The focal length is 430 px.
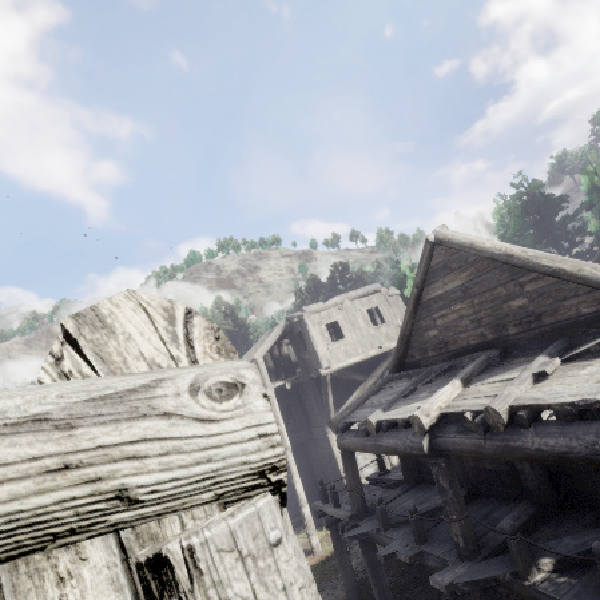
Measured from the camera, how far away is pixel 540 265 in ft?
25.9

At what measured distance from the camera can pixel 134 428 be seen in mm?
1038

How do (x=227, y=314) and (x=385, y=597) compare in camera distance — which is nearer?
(x=385, y=597)

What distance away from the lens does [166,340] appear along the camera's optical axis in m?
1.30

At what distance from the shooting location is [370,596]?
565 inches

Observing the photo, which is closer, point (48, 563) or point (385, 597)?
point (48, 563)

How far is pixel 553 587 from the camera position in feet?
21.5

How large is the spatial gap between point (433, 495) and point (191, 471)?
12.2m

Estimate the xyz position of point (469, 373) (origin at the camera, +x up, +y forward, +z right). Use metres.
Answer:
(-1.54, 9.05, 3.58)

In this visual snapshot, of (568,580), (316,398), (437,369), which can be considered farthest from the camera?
(316,398)

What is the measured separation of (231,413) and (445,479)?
8233 millimetres

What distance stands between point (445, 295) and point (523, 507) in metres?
4.70

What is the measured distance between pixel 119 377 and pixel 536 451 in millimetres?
6638

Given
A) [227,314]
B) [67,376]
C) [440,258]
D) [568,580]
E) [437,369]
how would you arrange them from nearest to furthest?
[67,376] < [568,580] < [440,258] < [437,369] < [227,314]

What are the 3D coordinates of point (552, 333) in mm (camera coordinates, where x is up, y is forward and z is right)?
(-635, 8156, 4842)

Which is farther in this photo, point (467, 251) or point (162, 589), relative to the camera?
point (467, 251)

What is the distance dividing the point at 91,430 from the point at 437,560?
9564 mm

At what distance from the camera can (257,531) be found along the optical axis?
105cm

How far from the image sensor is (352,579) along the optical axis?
1391 cm

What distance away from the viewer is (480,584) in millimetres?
7251

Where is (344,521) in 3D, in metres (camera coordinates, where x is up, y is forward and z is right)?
(-6.29, 12.49, 1.26)

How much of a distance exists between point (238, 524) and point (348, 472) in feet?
39.8

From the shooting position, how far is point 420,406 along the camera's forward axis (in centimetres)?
898
